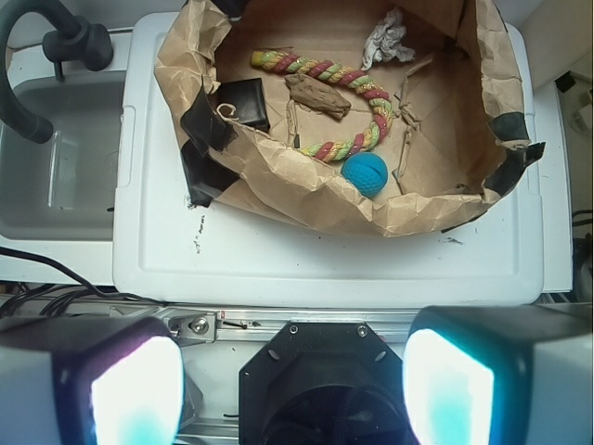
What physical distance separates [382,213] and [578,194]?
262 millimetres

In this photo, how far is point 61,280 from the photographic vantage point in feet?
0.951

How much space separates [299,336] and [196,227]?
13.6 cm

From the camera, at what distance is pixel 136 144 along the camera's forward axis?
0.294 metres

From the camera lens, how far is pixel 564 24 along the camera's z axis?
22.2 cm

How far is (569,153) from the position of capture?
0.918 feet

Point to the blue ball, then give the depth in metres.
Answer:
(365, 173), 0.260 metres

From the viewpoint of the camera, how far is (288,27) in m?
0.291

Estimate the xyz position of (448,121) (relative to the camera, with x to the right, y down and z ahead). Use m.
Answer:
(0.158, -0.100, 0.283)

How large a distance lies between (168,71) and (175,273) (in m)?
0.171

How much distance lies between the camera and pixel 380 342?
0.251 m

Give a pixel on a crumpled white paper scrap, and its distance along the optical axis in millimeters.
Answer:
[386,39], 267 millimeters

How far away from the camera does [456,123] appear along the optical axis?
0.281 metres

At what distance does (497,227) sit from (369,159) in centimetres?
14.1

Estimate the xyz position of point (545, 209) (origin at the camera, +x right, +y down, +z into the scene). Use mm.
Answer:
(255, -18, 277)

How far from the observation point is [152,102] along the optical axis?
299 mm

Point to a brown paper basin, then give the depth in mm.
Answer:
(277, 176), 174 mm
